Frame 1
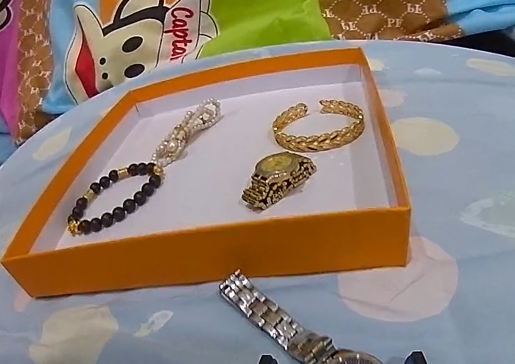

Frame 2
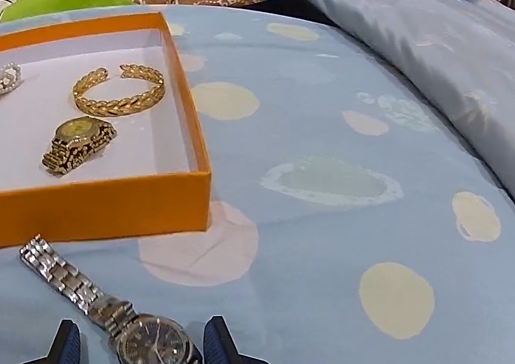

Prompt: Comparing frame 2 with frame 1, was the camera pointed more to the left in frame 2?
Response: no

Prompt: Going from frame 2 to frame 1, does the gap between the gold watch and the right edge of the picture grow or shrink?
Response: shrink

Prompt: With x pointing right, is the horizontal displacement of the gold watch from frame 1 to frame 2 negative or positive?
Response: negative

